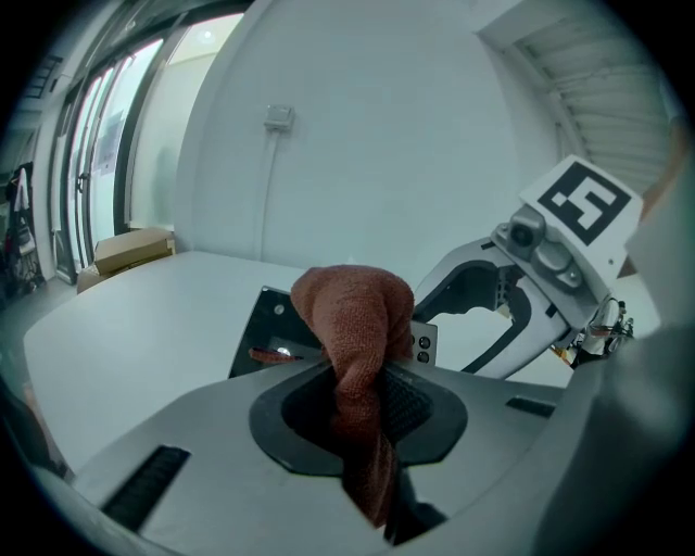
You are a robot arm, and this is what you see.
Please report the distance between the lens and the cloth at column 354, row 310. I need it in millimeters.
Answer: 92 mm.
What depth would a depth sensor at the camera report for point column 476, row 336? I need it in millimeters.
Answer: 375 mm.
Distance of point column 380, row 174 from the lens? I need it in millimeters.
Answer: 513 mm.
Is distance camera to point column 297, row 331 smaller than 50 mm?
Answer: No.
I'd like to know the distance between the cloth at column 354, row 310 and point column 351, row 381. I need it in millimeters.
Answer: 39 mm.
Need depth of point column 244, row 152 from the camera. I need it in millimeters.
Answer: 419 mm.
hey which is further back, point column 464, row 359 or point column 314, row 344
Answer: Point column 464, row 359.
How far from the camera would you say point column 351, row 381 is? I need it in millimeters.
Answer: 78 mm.
